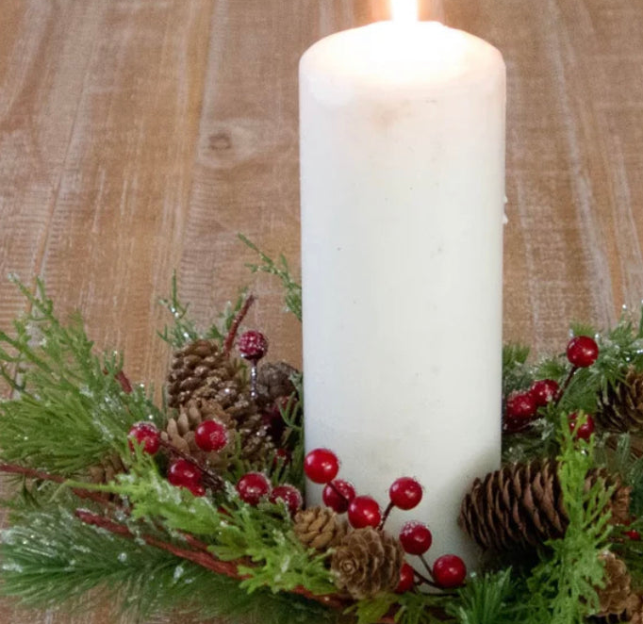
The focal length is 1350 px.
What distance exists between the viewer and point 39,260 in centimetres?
91

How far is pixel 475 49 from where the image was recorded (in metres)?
0.49

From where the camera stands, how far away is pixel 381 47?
49 cm

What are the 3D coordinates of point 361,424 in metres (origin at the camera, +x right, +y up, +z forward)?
(0.02, -0.04, 0.53)

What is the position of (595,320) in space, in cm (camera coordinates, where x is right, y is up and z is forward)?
(17, -1, 83)

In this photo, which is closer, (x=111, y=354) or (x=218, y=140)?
(x=111, y=354)

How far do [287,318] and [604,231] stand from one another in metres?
0.25

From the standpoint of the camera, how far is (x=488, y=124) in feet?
1.60

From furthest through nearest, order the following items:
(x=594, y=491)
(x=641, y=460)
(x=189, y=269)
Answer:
(x=189, y=269)
(x=641, y=460)
(x=594, y=491)

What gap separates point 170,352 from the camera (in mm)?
794

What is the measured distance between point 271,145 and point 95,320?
0.27 meters

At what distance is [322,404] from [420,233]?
9 cm

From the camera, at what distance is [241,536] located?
0.48 m

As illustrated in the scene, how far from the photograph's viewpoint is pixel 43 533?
1.75 feet

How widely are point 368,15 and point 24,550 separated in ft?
2.67

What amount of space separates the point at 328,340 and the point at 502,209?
0.08 meters

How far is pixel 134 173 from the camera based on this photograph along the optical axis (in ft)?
3.34

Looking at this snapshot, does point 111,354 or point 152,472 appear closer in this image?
point 152,472

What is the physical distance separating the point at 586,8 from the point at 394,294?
0.83 metres

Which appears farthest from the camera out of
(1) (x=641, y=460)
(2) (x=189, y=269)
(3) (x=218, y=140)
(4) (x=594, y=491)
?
(3) (x=218, y=140)

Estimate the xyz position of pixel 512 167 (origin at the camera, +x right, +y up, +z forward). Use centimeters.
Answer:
(14, 11, 101)

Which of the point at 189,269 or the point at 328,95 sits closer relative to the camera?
the point at 328,95

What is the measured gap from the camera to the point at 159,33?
4.01 feet
